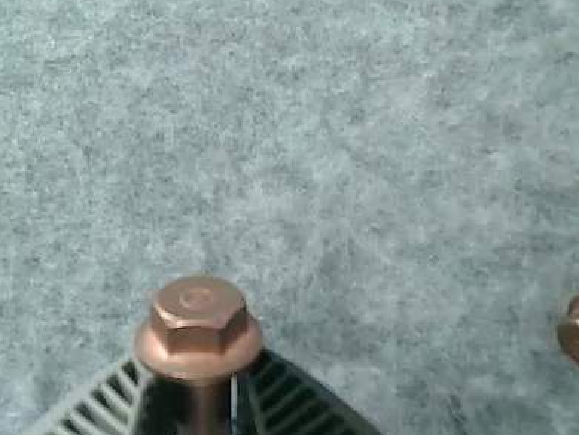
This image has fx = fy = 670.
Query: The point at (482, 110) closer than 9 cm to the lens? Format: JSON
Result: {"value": false}
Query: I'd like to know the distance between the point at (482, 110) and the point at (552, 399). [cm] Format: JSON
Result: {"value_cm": 8.1}
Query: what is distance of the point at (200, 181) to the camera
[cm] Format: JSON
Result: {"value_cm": 18.4}
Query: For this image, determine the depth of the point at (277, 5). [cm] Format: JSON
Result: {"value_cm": 21.4}
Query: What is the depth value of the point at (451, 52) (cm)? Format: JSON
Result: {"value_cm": 20.2}
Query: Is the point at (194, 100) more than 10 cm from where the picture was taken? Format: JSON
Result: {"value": true}
